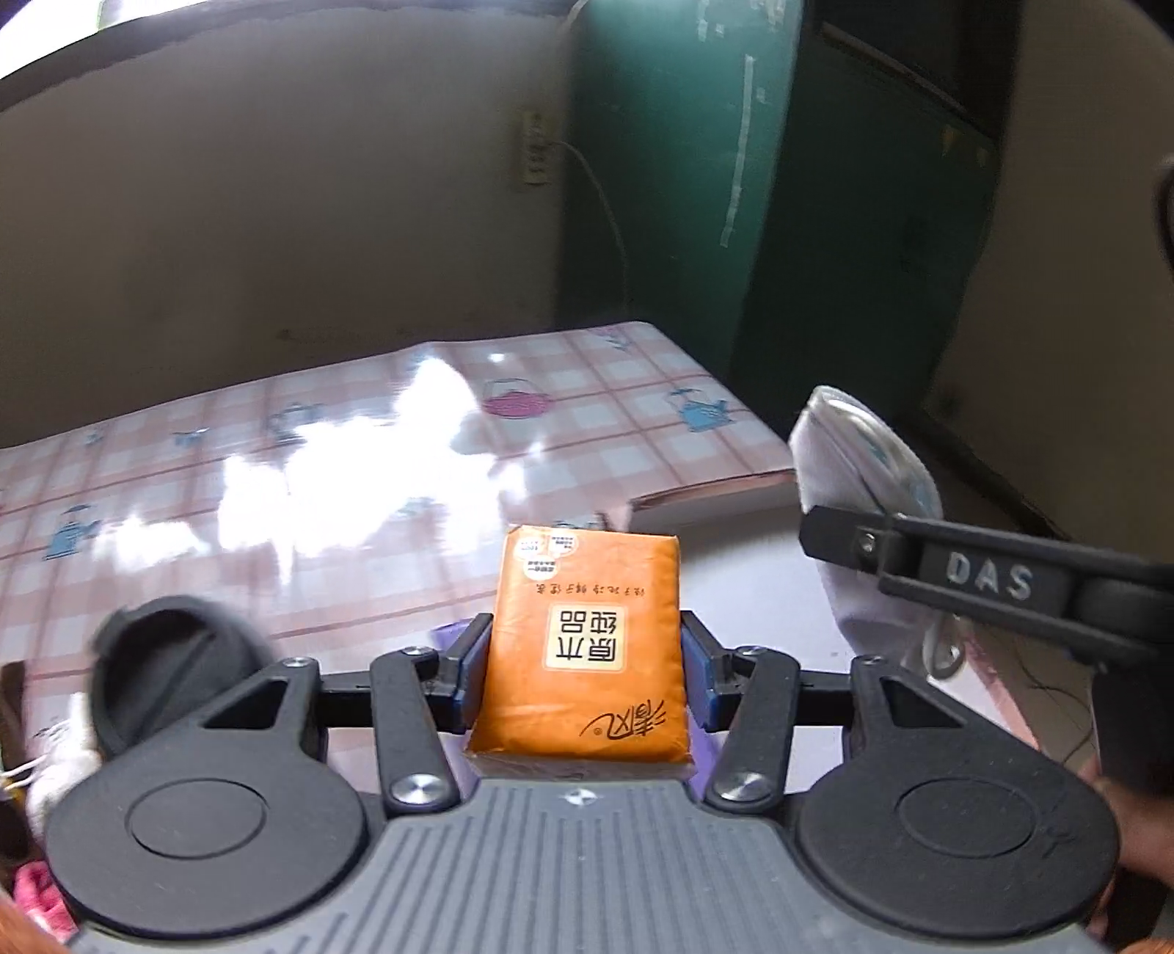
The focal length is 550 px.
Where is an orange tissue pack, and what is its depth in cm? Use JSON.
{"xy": [585, 677], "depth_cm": 11.8}
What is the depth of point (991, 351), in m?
0.988
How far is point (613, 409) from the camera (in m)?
0.479
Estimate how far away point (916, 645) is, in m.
0.150
